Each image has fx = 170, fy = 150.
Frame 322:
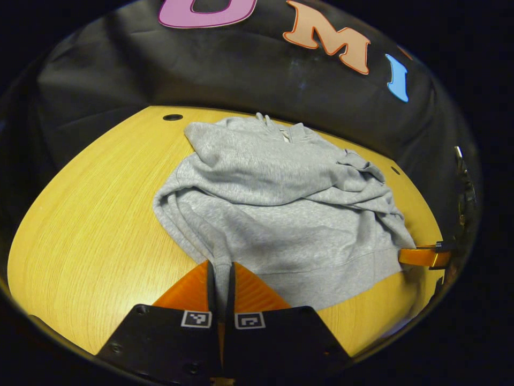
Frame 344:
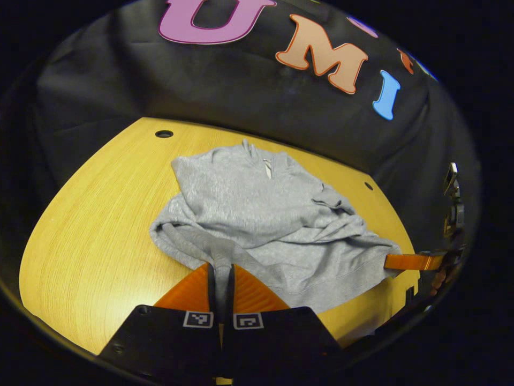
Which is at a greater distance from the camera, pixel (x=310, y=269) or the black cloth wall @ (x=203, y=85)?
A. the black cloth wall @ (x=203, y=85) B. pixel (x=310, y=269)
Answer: A
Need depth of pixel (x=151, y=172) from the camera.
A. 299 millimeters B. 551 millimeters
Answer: A
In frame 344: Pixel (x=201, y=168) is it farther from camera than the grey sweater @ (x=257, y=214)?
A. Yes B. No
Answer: A
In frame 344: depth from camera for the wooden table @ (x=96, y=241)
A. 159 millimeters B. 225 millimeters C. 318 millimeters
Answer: A
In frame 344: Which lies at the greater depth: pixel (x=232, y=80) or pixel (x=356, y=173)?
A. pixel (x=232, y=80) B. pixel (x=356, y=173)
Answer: B
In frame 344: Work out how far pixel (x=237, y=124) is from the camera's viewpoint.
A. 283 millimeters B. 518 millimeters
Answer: B
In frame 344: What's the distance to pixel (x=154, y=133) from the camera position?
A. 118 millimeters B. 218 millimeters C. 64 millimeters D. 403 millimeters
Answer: D
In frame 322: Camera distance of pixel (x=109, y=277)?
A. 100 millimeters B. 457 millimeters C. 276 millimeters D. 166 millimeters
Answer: A
